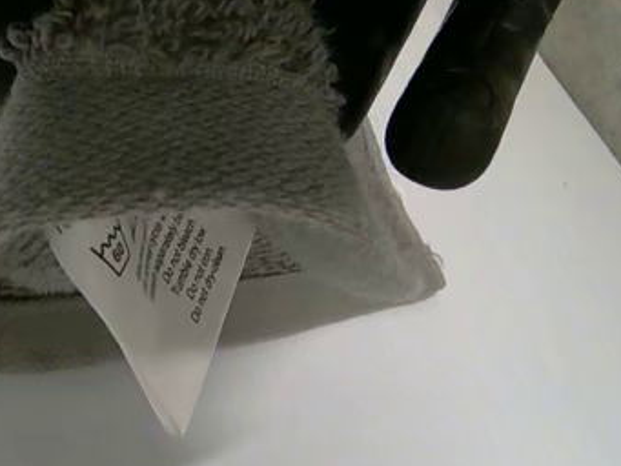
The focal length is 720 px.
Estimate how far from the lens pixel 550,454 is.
About 41.3 cm
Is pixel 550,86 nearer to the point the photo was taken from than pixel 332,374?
Nope
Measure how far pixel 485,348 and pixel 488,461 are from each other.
About 6.3 cm
